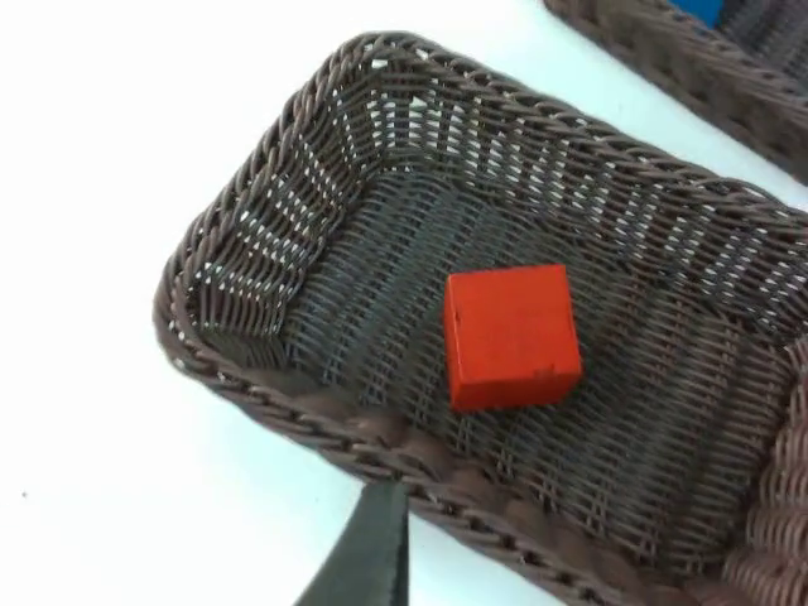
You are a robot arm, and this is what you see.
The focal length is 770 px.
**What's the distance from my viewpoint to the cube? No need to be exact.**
Approximately 12 in.

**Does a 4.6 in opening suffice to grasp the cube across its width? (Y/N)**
Y

